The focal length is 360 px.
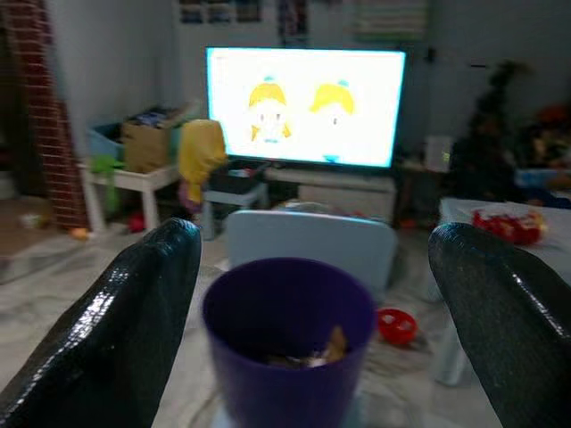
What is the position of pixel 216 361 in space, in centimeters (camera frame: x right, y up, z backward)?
(-9.1, -20.6, -48.5)

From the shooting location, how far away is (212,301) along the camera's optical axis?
0.575 m

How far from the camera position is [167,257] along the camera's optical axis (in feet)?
0.251

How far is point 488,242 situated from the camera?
0.082m

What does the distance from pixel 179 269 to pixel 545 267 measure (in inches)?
3.03

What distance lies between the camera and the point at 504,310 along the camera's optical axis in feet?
0.230

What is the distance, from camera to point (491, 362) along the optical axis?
2.95 inches

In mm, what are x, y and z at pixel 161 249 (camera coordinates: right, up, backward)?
(-26, -9, -76)

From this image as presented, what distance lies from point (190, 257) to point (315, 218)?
68.2 centimetres

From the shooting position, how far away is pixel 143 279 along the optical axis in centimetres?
6.8

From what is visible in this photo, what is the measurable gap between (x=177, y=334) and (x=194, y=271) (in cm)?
1.7

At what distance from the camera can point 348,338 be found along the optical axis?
64.9 cm

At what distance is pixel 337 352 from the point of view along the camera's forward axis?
0.651 m

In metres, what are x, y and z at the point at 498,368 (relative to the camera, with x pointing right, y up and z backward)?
(0.044, -0.033, -0.073)

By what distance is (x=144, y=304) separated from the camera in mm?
66

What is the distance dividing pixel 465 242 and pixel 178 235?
0.068 m

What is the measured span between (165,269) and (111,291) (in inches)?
0.50
